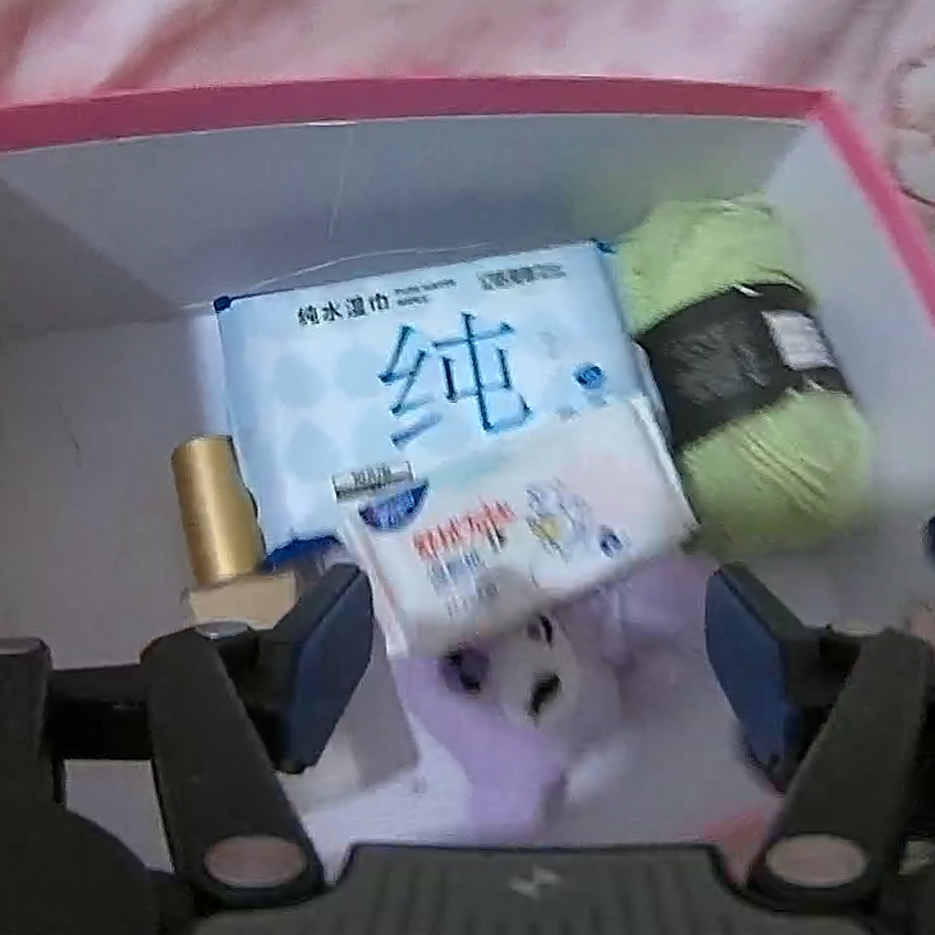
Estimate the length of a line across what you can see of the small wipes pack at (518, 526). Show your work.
Actual size ≈ 4.4 cm
Edges: (486, 447), (552, 606)
Apparent size = √((552 − 486)² + (606 − 447)²) = 172 px
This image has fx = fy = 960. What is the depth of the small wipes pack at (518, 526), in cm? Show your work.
Depth = focal length × actual size / apparent size = 960 × 4.4 / 172 = 24.6 cm
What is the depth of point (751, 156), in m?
0.314
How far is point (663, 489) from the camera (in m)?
0.251
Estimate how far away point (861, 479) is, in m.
0.289
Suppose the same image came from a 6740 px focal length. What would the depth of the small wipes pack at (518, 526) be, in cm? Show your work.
Depth = focal length × actual size / apparent size = 6740 × 4.4 / 172 = 172.4 cm
